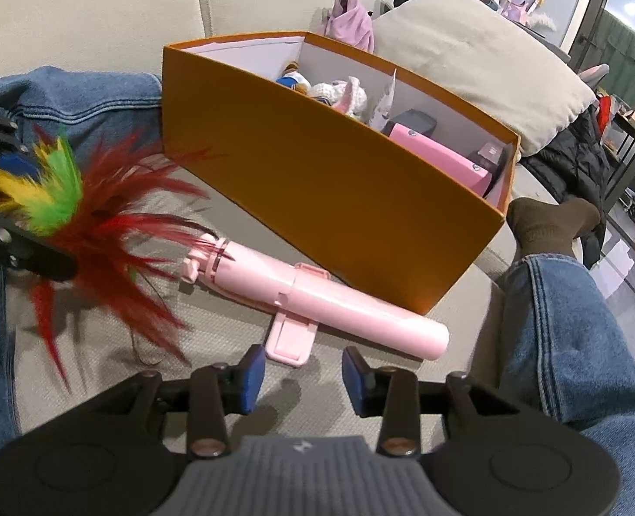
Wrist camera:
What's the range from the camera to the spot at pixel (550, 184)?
about 19.5 inches
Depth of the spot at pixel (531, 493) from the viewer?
about 1.4 inches
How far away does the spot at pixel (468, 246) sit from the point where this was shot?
about 6.5 inches
